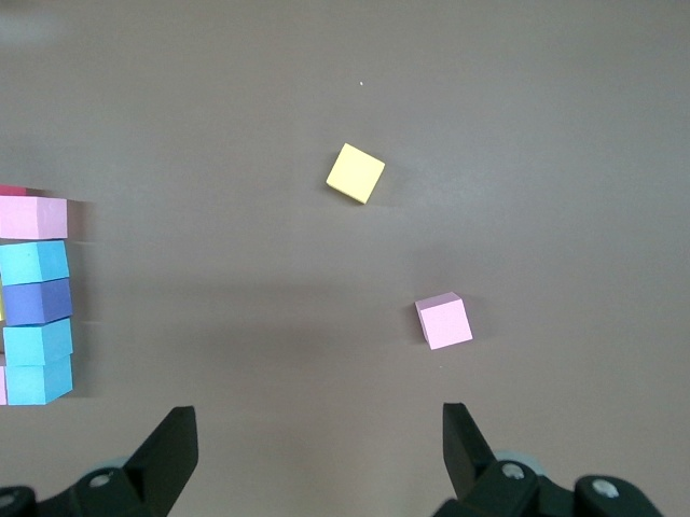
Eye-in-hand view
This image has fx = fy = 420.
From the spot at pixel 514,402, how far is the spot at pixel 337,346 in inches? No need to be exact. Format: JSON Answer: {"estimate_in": 11}
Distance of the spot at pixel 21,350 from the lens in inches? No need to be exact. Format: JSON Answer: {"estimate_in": 24}
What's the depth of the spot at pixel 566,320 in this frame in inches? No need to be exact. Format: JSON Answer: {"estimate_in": 25}
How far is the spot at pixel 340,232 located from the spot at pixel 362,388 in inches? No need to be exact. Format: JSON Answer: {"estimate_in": 10}
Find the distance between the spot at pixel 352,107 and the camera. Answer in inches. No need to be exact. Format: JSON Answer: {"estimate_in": 24}
